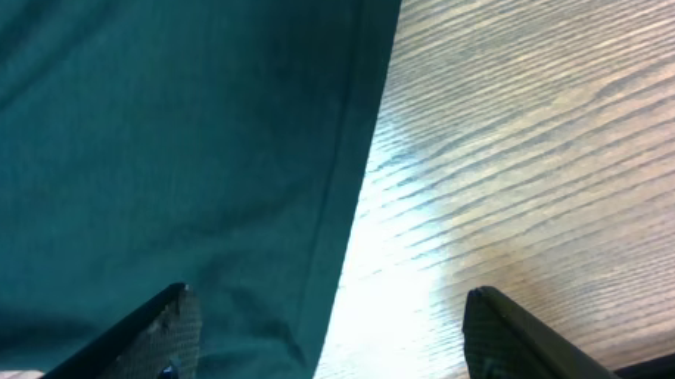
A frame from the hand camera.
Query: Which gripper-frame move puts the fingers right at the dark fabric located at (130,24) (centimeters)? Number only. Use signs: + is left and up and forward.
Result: [8.7, 2.9, 13.4]
